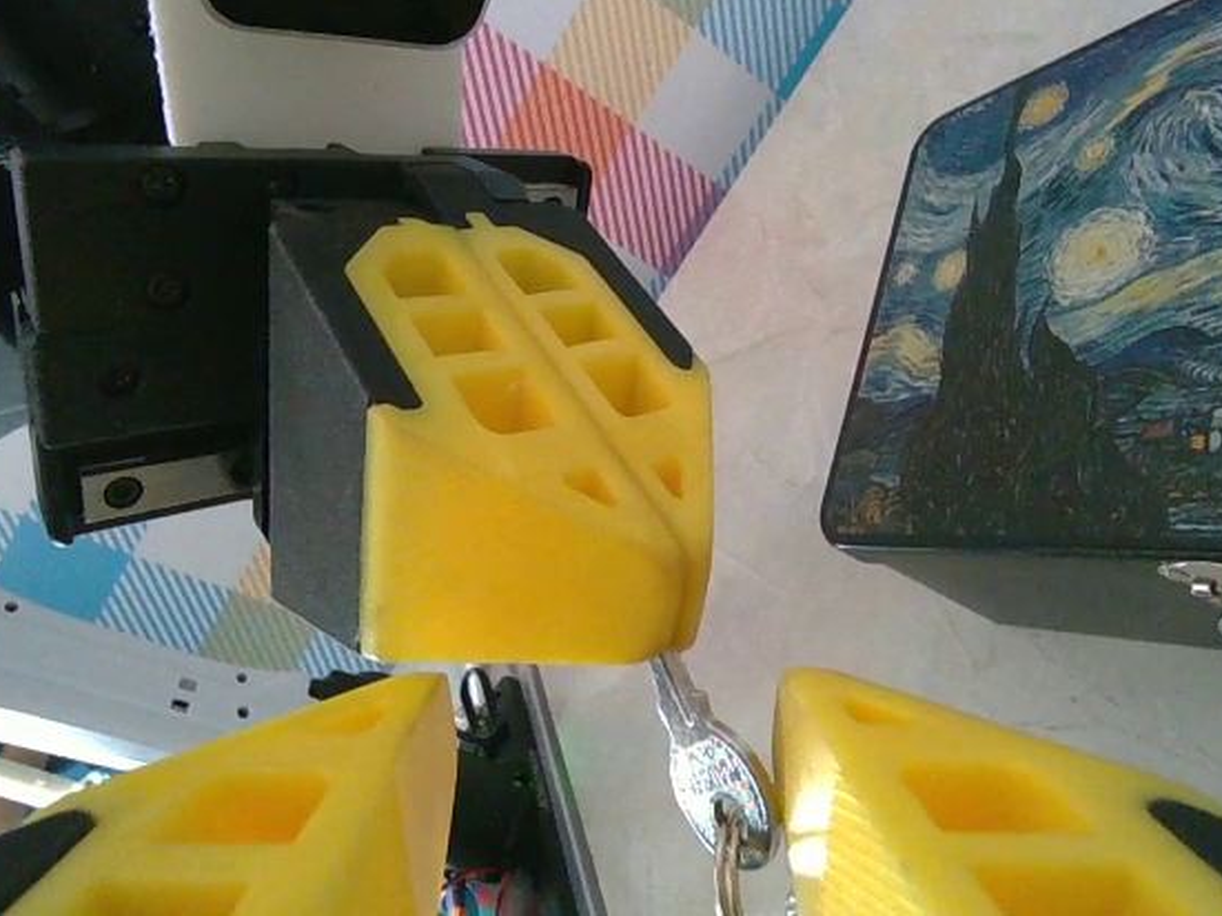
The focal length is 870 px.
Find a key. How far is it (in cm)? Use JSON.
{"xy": [719, 770], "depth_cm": 9.6}
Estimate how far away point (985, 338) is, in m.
0.268
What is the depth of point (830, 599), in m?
0.391
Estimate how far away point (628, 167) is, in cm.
70.9
